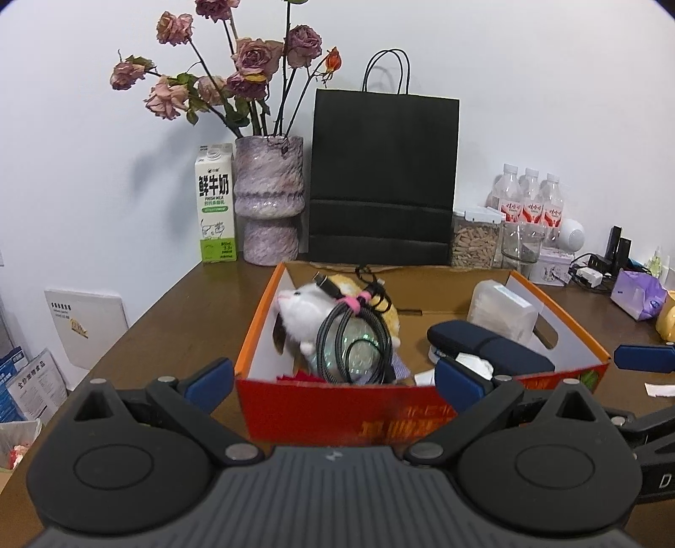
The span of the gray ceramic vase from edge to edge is 0.13 meters.
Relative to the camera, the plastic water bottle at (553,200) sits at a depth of 0.58 meters.
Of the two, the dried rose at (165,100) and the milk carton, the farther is the milk carton.
